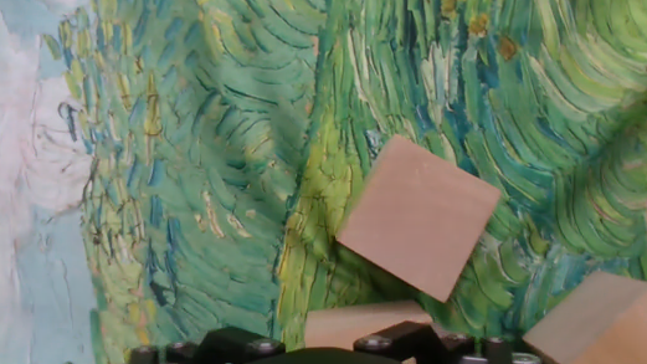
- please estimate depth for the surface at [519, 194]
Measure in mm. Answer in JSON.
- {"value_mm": 320}
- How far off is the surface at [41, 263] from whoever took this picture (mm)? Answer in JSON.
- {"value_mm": 320}
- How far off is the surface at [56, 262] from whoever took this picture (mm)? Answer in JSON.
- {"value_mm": 320}
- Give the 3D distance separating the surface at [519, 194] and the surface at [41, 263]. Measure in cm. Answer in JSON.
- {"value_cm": 27}
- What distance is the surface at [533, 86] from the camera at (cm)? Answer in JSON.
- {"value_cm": 32}
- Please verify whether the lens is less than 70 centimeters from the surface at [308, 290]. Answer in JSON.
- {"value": true}
